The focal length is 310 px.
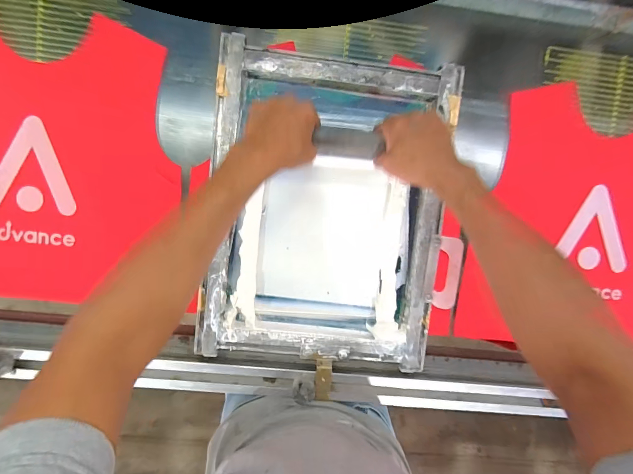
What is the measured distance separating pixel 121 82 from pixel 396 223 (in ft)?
1.727

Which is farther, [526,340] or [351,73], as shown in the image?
[351,73]

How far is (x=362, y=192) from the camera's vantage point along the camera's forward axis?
1.814 ft

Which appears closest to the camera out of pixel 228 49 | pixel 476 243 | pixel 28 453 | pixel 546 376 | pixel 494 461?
pixel 28 453

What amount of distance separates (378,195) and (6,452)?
1.669ft

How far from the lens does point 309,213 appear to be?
556 millimetres

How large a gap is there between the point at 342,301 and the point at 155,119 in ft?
1.474

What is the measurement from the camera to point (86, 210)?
53.7cm

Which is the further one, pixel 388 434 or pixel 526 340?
pixel 388 434

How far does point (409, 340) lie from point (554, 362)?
279 millimetres

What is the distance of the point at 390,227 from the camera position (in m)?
0.559

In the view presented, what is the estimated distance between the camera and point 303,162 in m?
0.381

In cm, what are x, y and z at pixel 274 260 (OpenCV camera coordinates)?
(-7.4, 4.1, 55.2)

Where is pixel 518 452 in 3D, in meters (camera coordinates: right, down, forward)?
(0.826, 0.884, 1.285)

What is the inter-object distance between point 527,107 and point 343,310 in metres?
0.486

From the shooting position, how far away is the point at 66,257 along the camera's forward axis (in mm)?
529

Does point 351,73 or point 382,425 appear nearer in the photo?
point 351,73

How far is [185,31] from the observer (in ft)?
1.737

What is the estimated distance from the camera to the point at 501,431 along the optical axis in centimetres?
131.7

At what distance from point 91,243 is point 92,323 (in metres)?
0.370

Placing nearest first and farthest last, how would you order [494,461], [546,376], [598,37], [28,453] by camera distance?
[28,453] → [546,376] → [598,37] → [494,461]

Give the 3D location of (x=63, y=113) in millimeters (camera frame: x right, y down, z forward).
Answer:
(-419, -205, 520)

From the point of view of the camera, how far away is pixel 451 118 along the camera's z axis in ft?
1.707
